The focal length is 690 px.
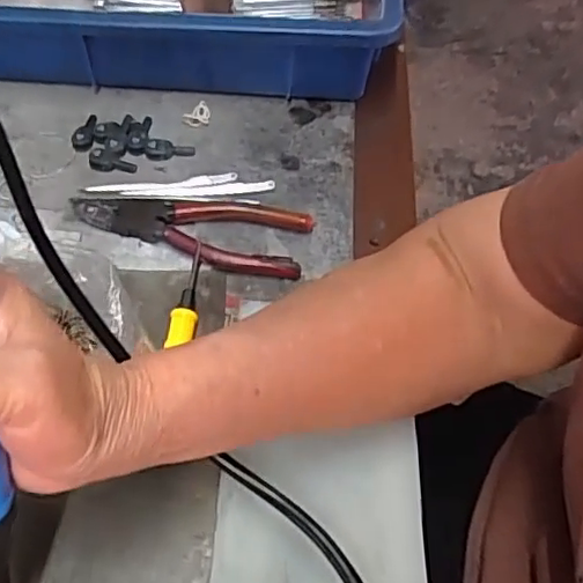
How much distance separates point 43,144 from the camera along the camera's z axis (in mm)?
467

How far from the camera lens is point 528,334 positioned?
0.328m

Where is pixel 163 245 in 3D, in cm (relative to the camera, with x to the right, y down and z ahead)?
(-8.0, -2.9, 42.3)

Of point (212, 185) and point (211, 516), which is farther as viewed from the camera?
point (212, 185)

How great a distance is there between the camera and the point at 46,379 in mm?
219

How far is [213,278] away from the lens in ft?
1.363

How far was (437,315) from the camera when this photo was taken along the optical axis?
1.037 ft

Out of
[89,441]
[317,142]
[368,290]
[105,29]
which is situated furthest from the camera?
[317,142]

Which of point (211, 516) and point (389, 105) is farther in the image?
point (389, 105)

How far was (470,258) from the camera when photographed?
31.8 cm

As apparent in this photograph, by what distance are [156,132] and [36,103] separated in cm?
10.2

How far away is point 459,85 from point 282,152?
0.990 m

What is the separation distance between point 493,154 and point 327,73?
891 mm

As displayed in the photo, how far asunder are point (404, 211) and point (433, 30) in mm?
1166

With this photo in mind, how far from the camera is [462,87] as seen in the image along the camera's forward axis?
4.441 ft

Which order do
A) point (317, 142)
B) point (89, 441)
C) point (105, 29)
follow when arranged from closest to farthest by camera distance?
1. point (89, 441)
2. point (105, 29)
3. point (317, 142)

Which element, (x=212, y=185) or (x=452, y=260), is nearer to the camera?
(x=452, y=260)

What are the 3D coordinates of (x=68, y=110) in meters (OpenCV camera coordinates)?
(-0.168, -0.137, 0.490)

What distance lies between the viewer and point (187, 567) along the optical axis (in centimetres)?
33.3

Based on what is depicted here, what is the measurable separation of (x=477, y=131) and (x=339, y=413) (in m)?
1.080

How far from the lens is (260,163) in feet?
1.532

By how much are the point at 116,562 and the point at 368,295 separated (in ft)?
0.561

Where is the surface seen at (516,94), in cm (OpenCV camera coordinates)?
(42.4, -38.3, 135.1)
